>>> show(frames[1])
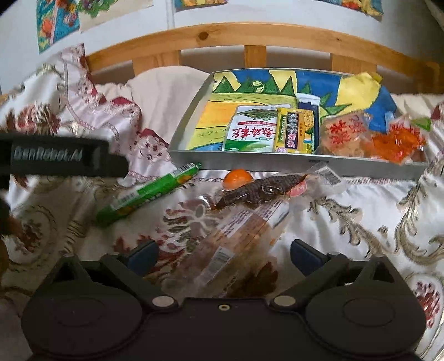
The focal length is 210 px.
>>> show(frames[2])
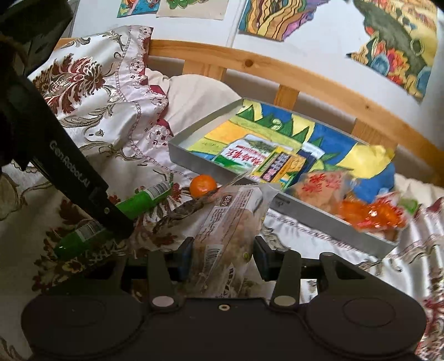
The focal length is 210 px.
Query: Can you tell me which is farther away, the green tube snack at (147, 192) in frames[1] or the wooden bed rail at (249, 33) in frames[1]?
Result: The wooden bed rail.
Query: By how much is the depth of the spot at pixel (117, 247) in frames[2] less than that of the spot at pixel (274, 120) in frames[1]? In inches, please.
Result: 4.7 inches.
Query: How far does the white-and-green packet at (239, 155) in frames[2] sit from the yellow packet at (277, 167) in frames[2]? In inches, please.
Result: 2.5 inches.
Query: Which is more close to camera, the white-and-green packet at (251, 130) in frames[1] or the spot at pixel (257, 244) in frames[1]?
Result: The spot at pixel (257, 244) in frames[1].
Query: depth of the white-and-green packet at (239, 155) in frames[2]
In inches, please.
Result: 12.3 inches.
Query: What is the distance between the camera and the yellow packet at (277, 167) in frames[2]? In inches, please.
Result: 11.1 inches.
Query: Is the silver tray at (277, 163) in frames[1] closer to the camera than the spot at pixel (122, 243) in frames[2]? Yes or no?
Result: No.
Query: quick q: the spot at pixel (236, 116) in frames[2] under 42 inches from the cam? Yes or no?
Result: Yes.
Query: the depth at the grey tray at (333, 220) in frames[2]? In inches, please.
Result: 8.3 inches.
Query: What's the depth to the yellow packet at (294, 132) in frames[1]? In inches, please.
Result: 9.8 inches.
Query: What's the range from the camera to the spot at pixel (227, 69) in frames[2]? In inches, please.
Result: 17.2 inches.
